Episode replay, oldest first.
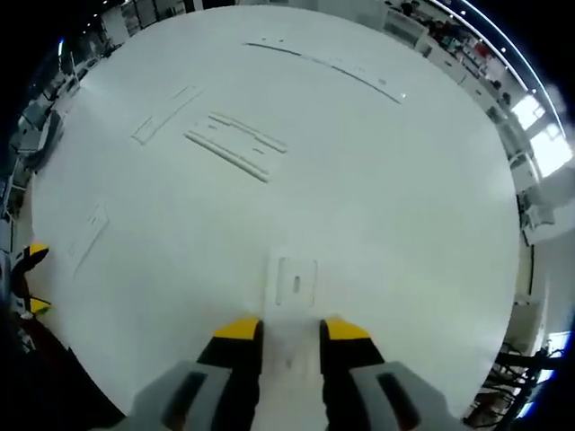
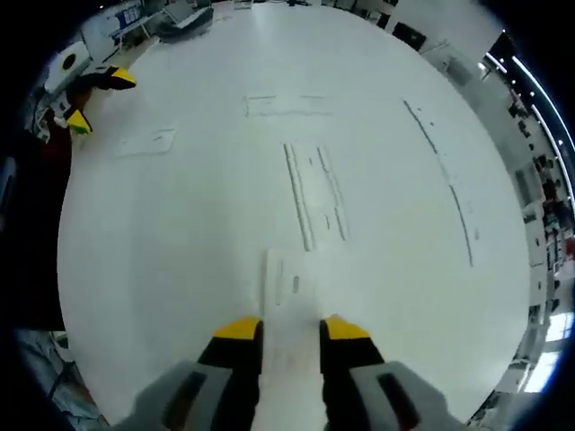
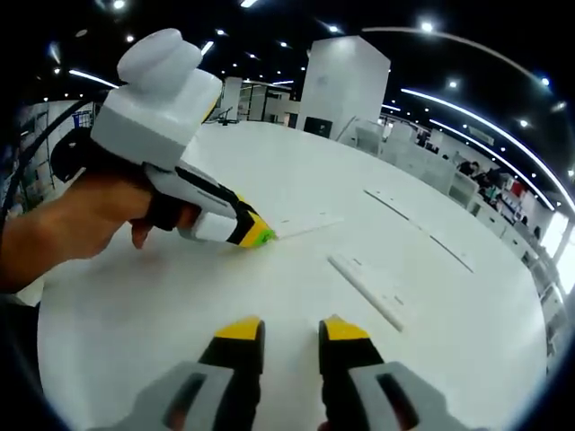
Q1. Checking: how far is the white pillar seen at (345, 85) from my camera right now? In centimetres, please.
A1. 203.2 cm

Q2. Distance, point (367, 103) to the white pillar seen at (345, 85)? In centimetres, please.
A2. 56.8 cm

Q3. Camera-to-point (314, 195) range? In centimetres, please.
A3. 33.8 cm

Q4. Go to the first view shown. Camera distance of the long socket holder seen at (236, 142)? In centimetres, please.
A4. 15.9 cm

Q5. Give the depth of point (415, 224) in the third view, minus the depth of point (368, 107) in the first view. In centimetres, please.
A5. 13.1 cm

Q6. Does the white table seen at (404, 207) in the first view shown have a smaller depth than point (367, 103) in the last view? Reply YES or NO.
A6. YES

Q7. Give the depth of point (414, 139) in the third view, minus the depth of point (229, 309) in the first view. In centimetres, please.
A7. 171.0 cm

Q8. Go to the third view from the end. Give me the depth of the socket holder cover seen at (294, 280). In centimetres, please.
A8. 13.6 cm

